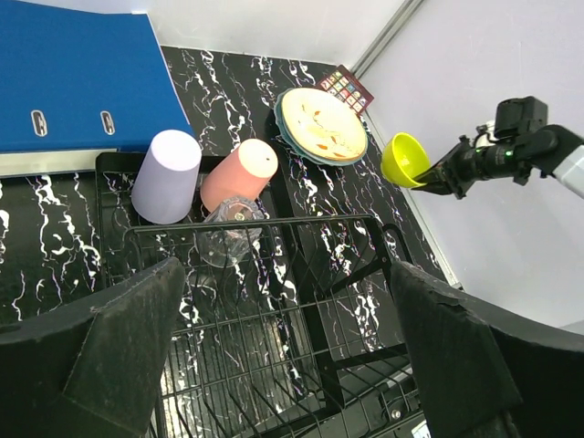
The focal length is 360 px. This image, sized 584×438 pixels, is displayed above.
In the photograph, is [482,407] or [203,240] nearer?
[482,407]

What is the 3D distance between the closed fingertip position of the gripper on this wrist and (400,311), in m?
0.047

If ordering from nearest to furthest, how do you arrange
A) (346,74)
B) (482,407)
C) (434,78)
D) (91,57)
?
(482,407), (91,57), (434,78), (346,74)

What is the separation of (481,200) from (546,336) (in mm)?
827

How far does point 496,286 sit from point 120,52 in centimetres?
89.0

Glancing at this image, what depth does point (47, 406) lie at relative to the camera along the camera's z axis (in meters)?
0.067

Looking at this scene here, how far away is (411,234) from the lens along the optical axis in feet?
2.649

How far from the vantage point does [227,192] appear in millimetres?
515

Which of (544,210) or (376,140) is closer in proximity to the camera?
(544,210)

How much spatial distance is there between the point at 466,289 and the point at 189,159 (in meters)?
0.745

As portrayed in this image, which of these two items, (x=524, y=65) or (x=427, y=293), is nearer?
(x=427, y=293)

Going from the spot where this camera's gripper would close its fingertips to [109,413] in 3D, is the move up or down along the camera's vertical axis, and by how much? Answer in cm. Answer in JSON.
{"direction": "down", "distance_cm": 2.9}

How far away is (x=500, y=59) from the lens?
725mm

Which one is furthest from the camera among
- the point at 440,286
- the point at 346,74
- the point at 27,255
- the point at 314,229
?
the point at 346,74

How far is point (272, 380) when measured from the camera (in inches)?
20.54

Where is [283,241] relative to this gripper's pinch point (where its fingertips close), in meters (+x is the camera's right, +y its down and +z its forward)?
(-0.016, 0.015, 0.489)

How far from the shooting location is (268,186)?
0.672 meters

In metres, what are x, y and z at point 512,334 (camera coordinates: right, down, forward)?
(0.045, 0.023, 0.072)

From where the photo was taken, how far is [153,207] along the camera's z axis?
49.3cm

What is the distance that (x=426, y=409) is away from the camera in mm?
110

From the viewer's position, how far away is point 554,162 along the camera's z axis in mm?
478

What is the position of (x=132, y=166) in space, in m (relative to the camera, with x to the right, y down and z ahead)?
(-0.238, -0.083, 0.525)

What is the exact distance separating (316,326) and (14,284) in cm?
41.8

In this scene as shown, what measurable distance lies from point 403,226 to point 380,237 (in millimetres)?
439

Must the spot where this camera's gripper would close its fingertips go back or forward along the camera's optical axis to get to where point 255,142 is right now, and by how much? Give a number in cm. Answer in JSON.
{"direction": "forward", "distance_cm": 34.8}

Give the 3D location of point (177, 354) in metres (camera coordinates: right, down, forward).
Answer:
(-0.157, 0.179, 0.478)

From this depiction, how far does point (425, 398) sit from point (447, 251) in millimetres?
850
